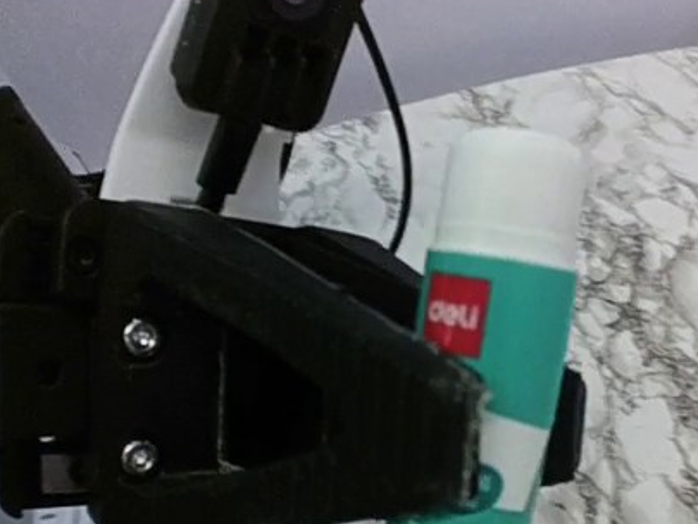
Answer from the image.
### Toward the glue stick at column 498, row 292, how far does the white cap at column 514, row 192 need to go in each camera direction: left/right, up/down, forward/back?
left by 0.2 cm / down by 1.1 cm / back by 0.0 cm

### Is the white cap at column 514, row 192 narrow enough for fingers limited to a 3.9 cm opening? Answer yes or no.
yes

